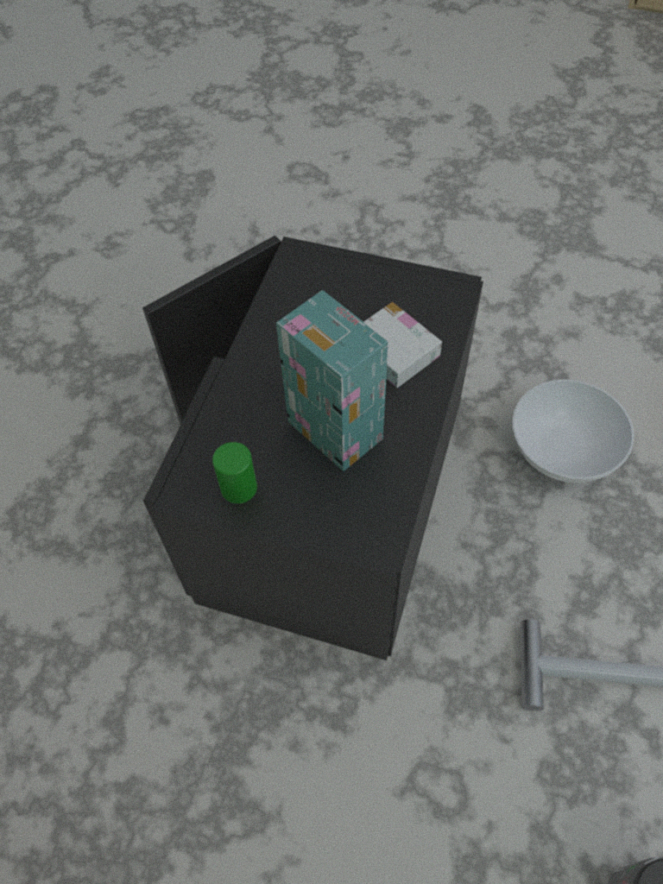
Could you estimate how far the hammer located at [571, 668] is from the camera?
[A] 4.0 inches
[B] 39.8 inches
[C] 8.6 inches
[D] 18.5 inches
B
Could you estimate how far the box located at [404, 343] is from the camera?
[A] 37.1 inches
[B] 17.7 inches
A
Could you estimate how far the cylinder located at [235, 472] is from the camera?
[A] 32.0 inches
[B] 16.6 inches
A
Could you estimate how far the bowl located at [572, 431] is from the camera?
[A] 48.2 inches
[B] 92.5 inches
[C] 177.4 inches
A
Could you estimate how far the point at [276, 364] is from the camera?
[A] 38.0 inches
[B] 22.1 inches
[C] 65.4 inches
A
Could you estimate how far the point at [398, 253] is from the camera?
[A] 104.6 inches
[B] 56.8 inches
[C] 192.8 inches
B
